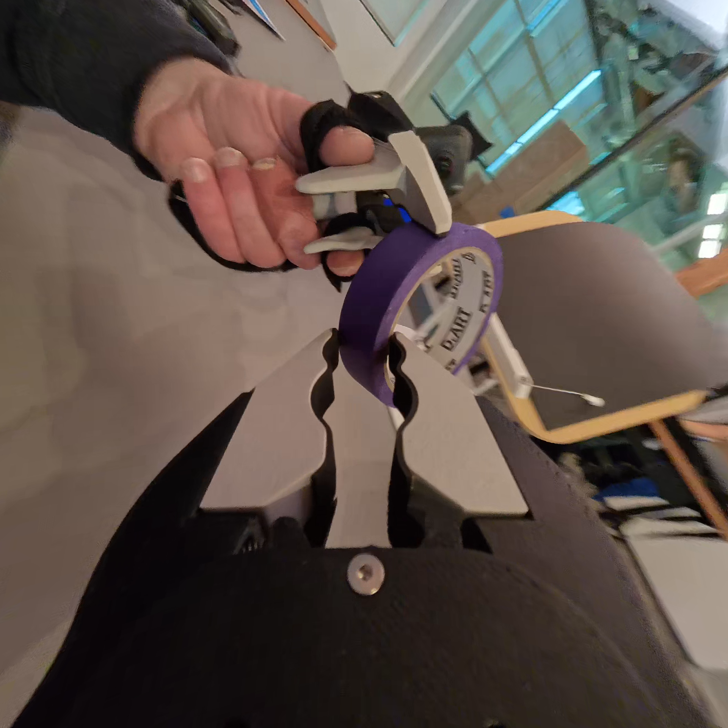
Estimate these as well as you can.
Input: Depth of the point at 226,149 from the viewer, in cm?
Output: 16.0 cm
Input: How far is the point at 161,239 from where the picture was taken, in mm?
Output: 318 mm
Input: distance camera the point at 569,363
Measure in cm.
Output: 37.7 cm
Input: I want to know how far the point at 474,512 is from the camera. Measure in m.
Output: 0.063 m
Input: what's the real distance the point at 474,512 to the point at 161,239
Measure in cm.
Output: 38.1 cm
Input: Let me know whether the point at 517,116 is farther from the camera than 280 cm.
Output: yes
